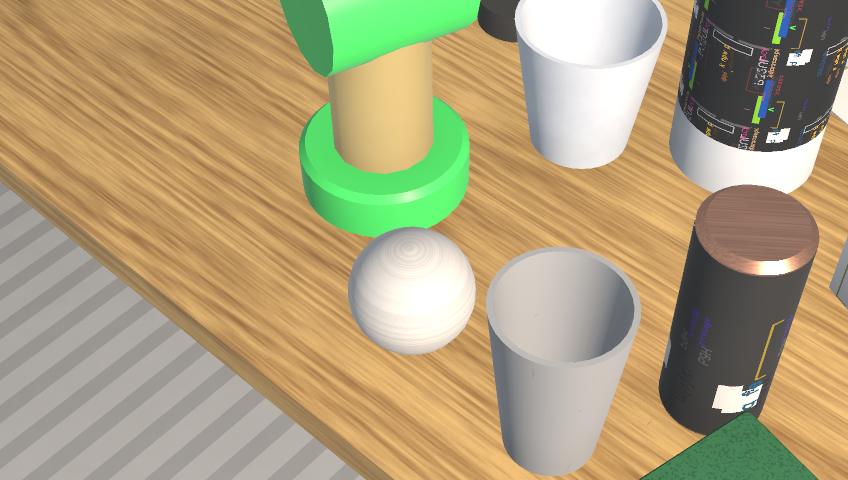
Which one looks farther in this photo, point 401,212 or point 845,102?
point 845,102

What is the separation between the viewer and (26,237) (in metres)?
1.71

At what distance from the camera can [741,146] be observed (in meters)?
0.69

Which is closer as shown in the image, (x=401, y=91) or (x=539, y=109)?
(x=401, y=91)

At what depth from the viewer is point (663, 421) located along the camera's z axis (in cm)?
61.6

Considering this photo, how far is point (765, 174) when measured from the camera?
70.0 centimetres

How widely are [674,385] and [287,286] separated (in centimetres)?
22.1

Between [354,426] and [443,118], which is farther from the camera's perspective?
[443,118]

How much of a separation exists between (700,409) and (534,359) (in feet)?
0.40

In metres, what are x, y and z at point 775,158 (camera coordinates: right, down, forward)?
(0.200, -0.046, 0.691)

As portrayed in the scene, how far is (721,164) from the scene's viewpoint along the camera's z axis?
70.2cm

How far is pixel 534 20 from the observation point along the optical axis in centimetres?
71.7

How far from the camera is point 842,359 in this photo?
639mm

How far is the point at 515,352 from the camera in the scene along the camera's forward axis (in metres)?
0.52

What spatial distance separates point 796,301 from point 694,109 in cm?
18.7

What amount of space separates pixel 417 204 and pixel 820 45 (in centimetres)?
23.1

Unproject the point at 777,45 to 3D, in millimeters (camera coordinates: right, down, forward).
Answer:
(183, -101, 630)
